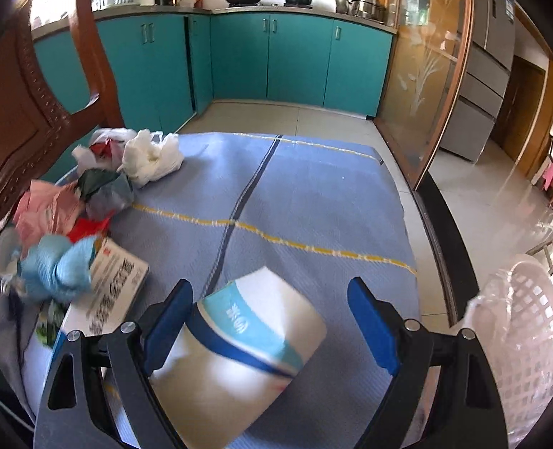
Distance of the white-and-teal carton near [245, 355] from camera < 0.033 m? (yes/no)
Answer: no
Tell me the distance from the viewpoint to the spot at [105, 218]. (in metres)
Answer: 0.146 m
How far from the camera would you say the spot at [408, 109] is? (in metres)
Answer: 0.956 m
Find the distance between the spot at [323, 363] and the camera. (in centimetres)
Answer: 11.2 cm
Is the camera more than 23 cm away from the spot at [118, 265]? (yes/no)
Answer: no
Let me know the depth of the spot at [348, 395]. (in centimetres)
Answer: 9.7 cm
